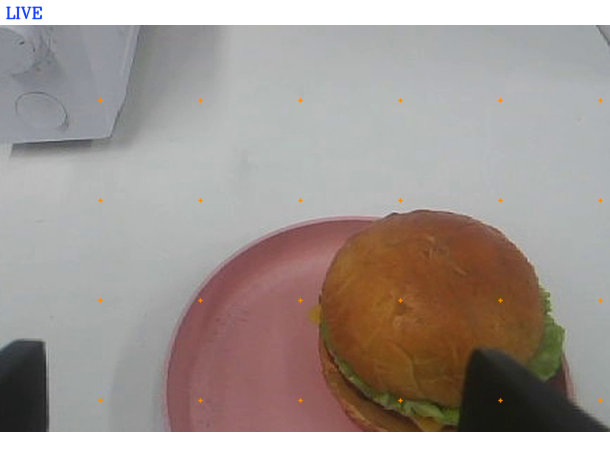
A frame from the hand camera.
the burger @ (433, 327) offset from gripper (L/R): 0.079 metres to the right
